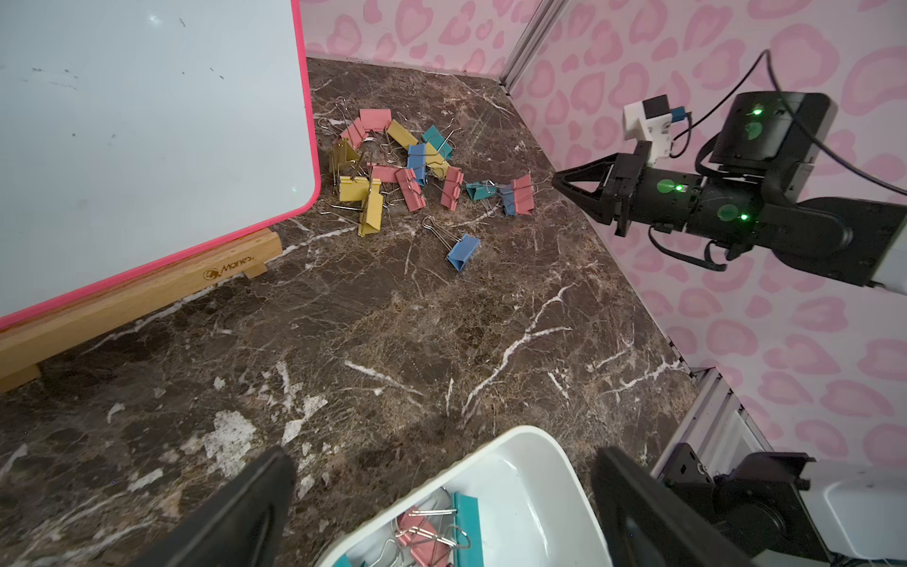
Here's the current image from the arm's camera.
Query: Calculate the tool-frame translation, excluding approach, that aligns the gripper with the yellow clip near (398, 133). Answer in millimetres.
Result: Aligning the claw with the yellow clip near (398, 133) in the gripper's frame takes 65 mm to the left and 61 mm up.
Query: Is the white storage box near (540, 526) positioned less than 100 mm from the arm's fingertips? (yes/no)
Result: no
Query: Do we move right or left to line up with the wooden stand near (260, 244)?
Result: Hmm, left.
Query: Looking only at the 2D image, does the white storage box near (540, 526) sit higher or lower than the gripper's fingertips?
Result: In the 2D image, the white storage box near (540, 526) appears lower than the gripper's fingertips.
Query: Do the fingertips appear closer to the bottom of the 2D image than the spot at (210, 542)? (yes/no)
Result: No.
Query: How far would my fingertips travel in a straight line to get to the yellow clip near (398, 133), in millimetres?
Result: About 448 mm from the yellow clip near (398, 133).
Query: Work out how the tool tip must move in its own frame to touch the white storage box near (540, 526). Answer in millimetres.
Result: It's 97 mm to the right, 259 mm down and 117 mm forward.
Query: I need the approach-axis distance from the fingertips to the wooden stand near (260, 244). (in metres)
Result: 0.181 m from the fingertips.
